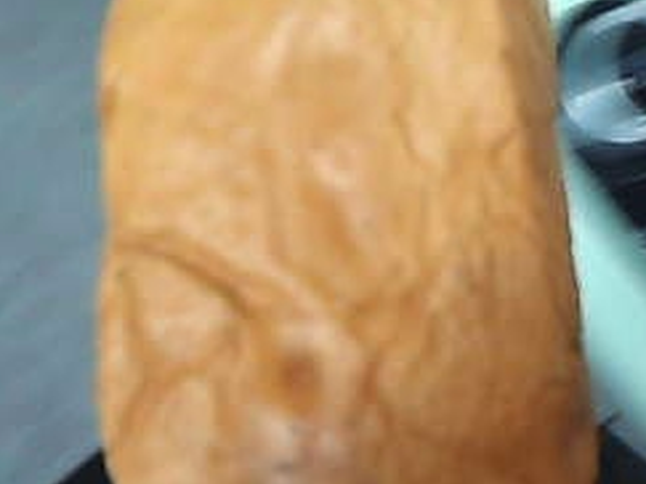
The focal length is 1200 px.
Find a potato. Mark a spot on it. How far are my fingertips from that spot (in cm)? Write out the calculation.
Where the fingertips would meet: at (365, 475), depth ≈ 12.3 cm
Potato: at (344, 384), depth ≈ 10.9 cm
Ahead = object depth - fingertip depth = 10.9 - 12.3 = -1.4 cm
Right of the fingertips ≈ -0.2 cm
Down from the fingertips ≈ -1.2 cm
Straight-line distance = √(ahead² + right² + down²) = √((-1.4)² + (-0.2)² + (-1.2)²) = 1.9 cm
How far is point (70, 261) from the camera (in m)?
0.34
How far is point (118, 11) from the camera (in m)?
0.13
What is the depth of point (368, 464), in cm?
10.8
